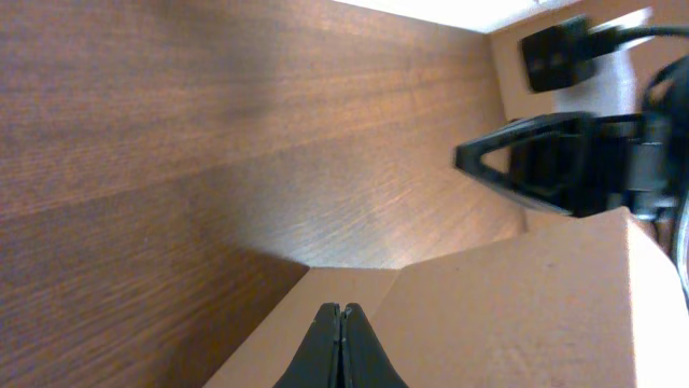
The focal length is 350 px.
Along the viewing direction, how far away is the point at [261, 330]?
Approx. 26.1 cm
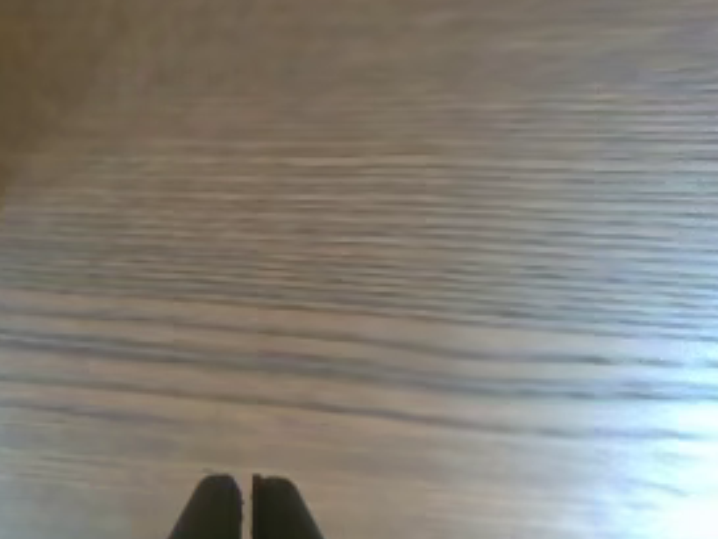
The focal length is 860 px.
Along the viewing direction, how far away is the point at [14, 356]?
Approx. 22.0 cm
